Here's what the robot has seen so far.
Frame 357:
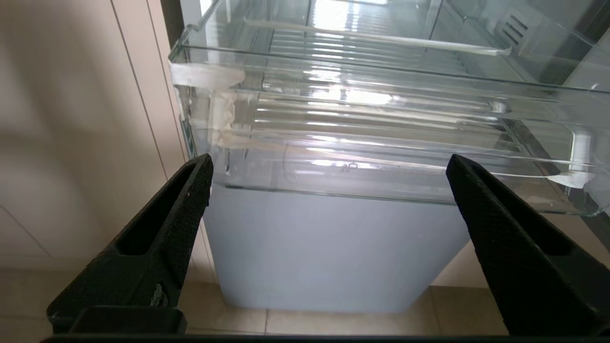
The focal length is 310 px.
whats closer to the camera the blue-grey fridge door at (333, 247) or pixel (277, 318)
That's the blue-grey fridge door at (333, 247).
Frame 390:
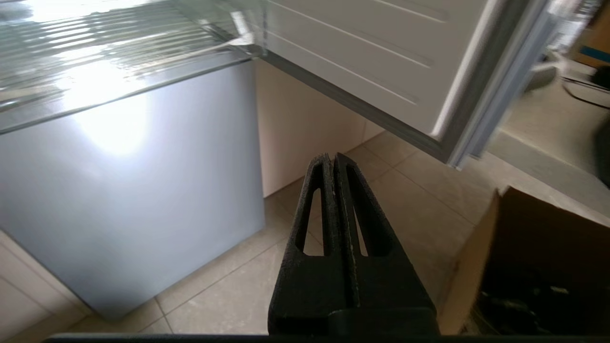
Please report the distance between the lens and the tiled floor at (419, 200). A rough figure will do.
That's 1414 mm.
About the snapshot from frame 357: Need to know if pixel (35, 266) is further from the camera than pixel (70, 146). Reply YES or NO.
YES
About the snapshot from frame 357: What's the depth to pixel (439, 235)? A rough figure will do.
Approximately 717 mm.
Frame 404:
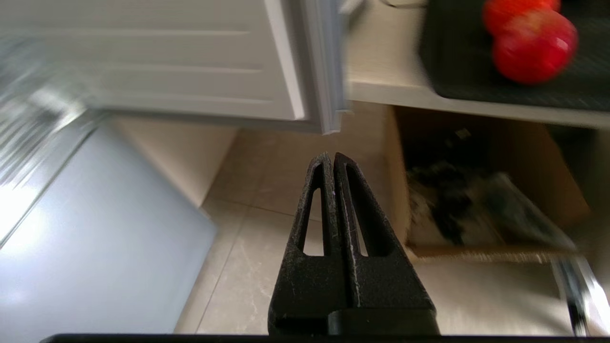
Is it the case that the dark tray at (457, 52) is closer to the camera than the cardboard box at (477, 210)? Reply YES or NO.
YES
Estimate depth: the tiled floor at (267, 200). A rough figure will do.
Its depth is about 1356 mm.
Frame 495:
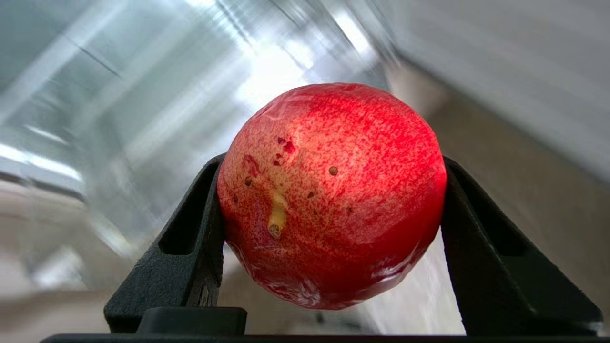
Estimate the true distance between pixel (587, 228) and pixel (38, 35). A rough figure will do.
Straight line: 1345 mm.
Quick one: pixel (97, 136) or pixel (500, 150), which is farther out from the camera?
Pixel (500, 150), I'd say.
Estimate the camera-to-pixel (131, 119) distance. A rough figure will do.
Pixel (131, 119) sits about 556 mm away.
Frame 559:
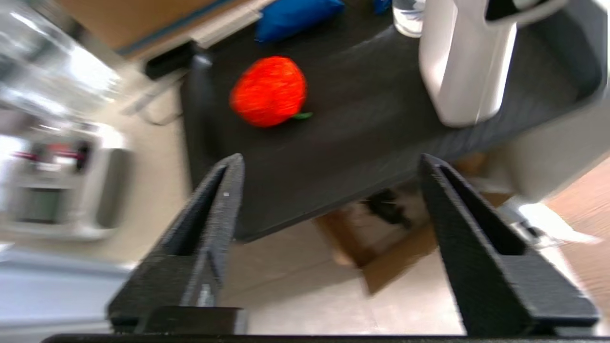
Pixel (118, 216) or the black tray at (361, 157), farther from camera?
That would be pixel (118, 216).
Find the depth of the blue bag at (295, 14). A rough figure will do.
Roughly 377 mm.
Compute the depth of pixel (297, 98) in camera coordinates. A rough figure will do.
Approximately 329 mm.
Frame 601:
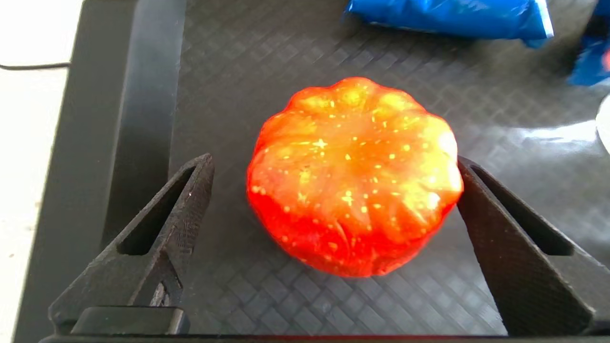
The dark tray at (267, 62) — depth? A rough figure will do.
Looks like 175 mm.
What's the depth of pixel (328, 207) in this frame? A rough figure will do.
Depth: 96 mm.
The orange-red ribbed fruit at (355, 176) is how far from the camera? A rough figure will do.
Approximately 100 mm.
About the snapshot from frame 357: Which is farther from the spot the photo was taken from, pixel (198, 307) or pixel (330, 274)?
Pixel (198, 307) is the farther one.
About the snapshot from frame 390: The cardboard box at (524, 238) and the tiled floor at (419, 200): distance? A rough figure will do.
Close to 453 mm.
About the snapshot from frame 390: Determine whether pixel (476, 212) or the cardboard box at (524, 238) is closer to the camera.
The cardboard box at (524, 238) is closer to the camera.
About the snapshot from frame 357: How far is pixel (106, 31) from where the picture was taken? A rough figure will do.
It's roughly 482 mm from the lens.
